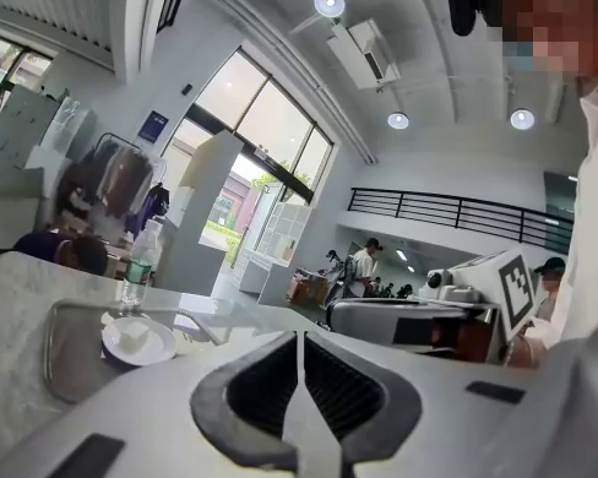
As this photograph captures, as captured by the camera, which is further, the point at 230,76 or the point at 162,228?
the point at 230,76

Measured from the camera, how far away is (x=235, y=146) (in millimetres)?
1772

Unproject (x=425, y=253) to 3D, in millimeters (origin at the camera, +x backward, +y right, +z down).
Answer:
(-4573, 3561, 400)

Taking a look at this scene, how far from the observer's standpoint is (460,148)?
12.367 ft

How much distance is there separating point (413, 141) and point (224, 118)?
17.329ft

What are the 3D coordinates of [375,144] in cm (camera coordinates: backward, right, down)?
(-560.5, 261.4, -324.6)

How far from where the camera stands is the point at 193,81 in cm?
226.4

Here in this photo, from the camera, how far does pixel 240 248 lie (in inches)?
167.76

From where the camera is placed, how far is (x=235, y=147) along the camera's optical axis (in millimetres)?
1774

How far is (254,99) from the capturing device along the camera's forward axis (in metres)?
3.322

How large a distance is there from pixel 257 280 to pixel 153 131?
117.85 inches

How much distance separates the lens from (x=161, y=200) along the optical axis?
2245mm

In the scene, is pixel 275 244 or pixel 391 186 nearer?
pixel 275 244

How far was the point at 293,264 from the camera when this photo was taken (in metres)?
3.199

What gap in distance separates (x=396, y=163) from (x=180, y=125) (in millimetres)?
5566

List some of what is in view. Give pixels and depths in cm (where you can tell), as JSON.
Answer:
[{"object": "plate", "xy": [137, 340], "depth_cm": 28.1}, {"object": "tray", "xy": [61, 358]}]

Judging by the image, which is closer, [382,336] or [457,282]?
[382,336]

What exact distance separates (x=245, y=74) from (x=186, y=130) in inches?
72.22
